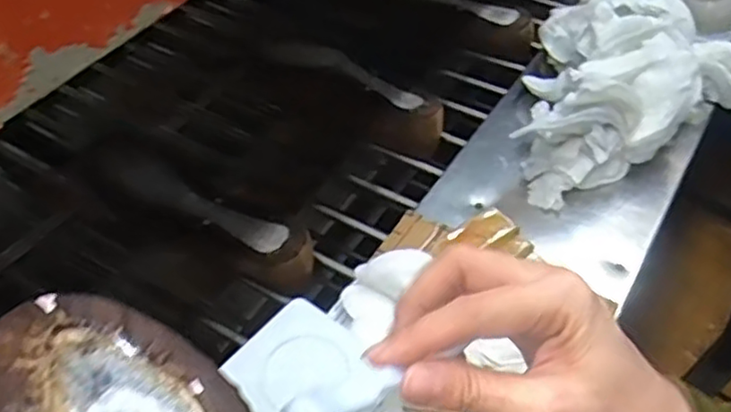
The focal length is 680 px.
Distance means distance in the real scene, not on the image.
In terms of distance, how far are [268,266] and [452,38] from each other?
21.20 inches

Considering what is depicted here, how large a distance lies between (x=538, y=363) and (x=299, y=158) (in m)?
0.924

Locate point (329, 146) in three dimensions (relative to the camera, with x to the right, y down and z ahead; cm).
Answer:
(-6.1, -10.0, 113.6)

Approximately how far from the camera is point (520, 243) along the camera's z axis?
67.5cm

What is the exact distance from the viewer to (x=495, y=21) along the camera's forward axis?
3.311 ft

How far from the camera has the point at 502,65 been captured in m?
1.033

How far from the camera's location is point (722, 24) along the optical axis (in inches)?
36.75

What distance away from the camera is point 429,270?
282mm

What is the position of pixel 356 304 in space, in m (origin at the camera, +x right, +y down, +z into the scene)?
(-0.008, 0.092, 0.635)

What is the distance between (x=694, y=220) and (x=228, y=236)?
141.7 centimetres

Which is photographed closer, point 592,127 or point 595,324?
point 595,324

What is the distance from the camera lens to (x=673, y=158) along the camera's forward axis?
843 mm

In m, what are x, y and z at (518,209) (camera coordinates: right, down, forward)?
(0.172, 0.004, 0.764)

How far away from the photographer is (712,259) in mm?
1693

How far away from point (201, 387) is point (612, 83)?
555 millimetres

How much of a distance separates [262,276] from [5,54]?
0.454 m

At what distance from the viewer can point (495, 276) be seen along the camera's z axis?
0.280m

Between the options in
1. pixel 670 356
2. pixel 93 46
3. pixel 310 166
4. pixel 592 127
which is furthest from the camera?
pixel 670 356

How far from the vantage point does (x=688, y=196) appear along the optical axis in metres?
1.760

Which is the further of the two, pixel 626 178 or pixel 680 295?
pixel 680 295

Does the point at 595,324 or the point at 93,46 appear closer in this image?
the point at 595,324

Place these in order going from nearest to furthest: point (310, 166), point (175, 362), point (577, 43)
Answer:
point (175, 362)
point (577, 43)
point (310, 166)

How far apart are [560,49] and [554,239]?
27.2cm
